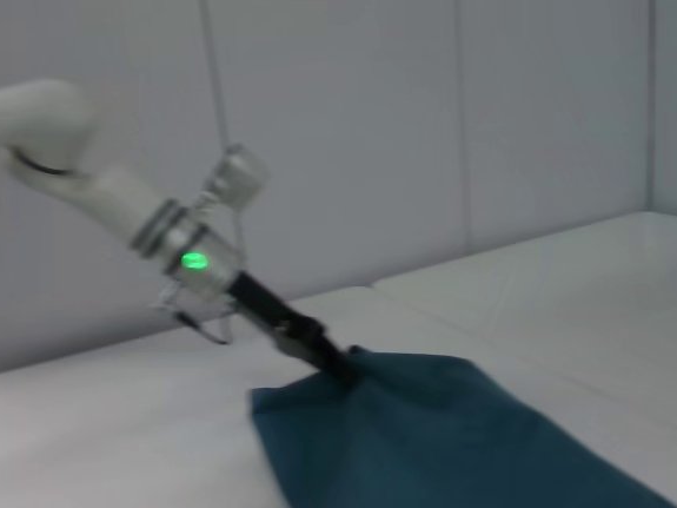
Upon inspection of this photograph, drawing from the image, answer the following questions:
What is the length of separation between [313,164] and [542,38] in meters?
0.430

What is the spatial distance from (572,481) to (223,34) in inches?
26.20

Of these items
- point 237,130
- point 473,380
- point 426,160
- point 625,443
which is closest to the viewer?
point 625,443

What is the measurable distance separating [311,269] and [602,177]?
565 mm

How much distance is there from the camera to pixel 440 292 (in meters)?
1.014

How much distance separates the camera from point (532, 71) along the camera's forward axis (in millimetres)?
1142

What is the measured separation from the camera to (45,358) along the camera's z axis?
923mm

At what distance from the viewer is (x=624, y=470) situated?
567 millimetres

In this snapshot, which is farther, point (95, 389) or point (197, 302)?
point (197, 302)

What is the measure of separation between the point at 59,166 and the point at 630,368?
57.6cm

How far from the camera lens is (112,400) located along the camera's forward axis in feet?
2.577

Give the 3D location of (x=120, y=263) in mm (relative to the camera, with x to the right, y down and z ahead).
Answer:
(-284, 12, 934)

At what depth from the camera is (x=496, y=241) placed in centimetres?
120.1

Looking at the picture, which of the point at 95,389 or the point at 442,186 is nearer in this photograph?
the point at 95,389

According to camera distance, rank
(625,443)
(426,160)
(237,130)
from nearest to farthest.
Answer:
(625,443)
(237,130)
(426,160)

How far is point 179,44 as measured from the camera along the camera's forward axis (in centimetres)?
89.5

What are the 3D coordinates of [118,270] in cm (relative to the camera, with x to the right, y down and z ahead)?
(-28.8, 2.1, 93.5)

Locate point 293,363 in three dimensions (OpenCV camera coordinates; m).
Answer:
(-0.052, 0.127, 0.831)

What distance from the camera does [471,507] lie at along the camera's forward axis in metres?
0.538

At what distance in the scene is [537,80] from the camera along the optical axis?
1150mm

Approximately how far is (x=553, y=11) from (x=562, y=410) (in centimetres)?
71.5

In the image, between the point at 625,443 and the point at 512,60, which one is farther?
the point at 512,60

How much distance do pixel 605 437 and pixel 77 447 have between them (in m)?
0.486
